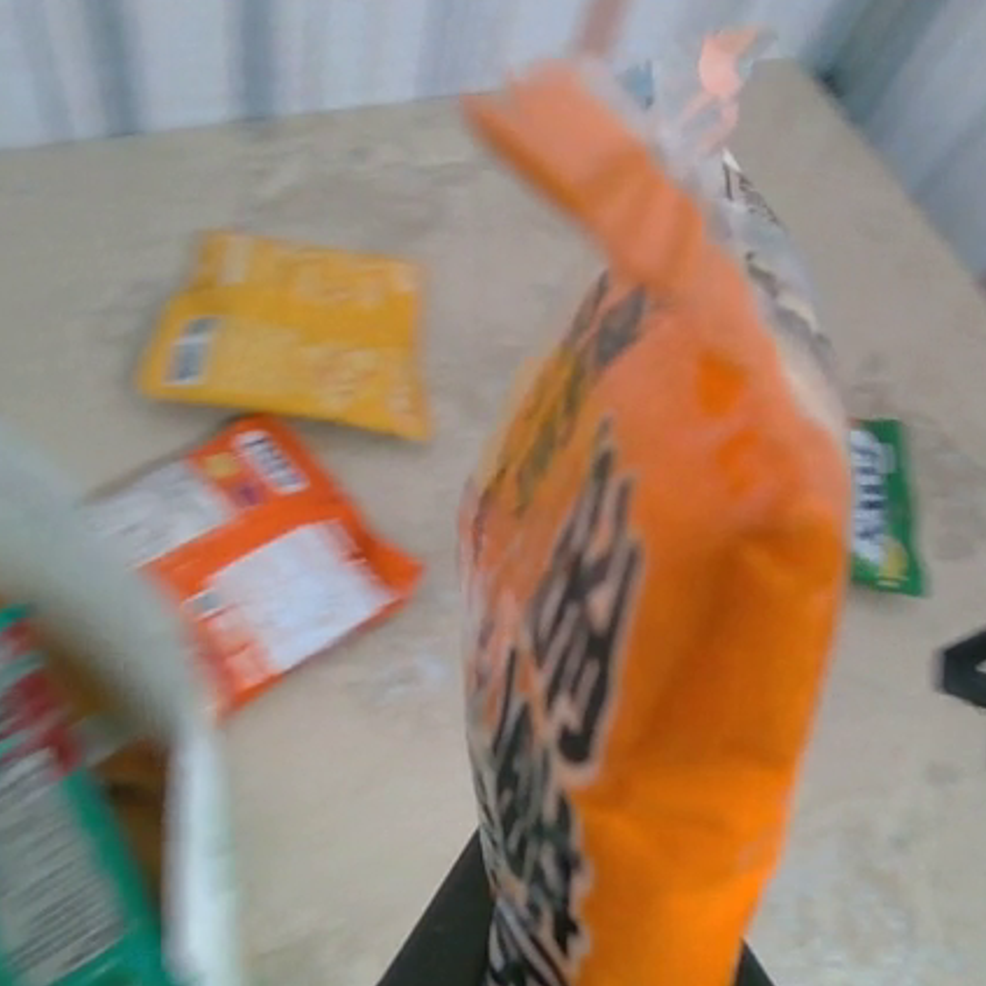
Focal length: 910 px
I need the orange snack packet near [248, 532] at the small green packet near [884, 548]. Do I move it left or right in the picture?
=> Right
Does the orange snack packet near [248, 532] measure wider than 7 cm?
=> Yes
